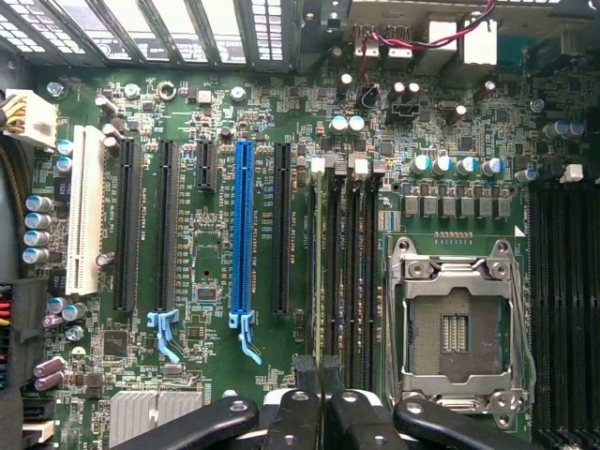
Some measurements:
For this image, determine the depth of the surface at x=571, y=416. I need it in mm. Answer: Roughly 201 millimetres.
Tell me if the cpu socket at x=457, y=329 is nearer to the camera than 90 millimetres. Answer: No.
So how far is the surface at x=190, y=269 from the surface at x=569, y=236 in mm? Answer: Roughly 214 millimetres.
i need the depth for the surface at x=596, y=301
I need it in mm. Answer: Roughly 207 millimetres.
